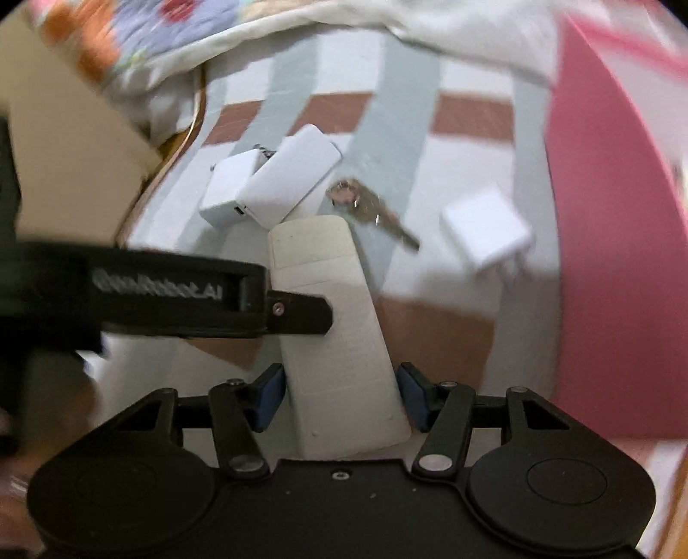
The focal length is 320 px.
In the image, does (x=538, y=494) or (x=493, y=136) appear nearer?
(x=538, y=494)

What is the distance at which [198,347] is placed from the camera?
20.8 cm

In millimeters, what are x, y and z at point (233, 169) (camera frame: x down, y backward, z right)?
(-103, -233, -86)

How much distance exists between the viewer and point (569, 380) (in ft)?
0.376

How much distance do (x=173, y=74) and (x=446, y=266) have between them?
412mm

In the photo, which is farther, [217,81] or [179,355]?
[217,81]

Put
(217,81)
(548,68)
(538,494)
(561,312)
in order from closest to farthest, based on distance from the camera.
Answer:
(538,494)
(561,312)
(548,68)
(217,81)

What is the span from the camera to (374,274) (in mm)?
189

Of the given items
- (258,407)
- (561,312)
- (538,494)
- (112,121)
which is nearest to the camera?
(538,494)

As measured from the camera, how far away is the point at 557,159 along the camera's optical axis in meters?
0.155

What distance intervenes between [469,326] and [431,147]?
13.9cm

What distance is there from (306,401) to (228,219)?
0.170 metres

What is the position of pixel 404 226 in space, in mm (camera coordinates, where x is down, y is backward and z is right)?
(-45, -195, 41)

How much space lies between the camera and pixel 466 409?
7.9 cm

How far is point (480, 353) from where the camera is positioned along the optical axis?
0.153m

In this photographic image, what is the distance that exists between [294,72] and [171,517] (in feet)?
1.273

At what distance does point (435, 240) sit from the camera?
0.185 metres

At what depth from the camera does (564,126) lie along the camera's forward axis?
0.130 metres

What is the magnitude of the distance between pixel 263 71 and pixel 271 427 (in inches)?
14.71

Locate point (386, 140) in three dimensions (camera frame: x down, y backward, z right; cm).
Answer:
(-12.5, -23.0, 3.6)

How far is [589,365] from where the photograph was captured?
96 mm

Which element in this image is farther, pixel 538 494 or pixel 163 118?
pixel 163 118

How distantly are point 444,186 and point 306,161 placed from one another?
10.3 cm
